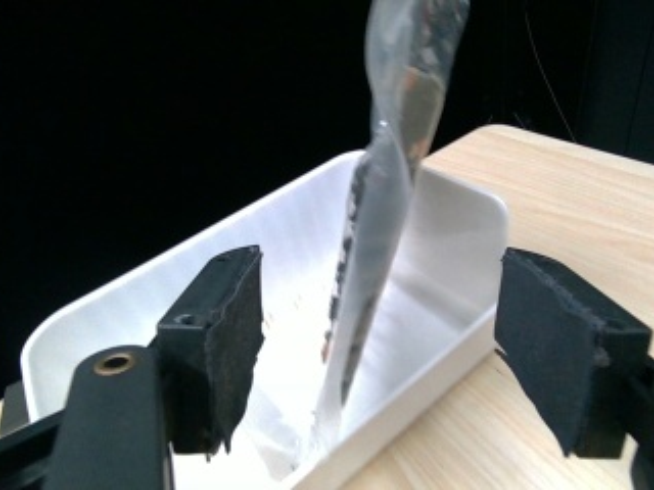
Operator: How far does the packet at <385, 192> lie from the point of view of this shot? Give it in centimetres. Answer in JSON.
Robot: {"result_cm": 12.6}
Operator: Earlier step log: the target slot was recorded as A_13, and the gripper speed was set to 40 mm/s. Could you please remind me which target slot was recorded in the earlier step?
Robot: The recorded target slot was A_13.
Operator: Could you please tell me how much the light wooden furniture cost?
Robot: I'm sorry, but the photo can't tell me what it cost.
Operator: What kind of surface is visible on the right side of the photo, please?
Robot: A light wood-grain surface
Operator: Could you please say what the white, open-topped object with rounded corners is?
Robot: It appears to be a white plastic bin or tray.
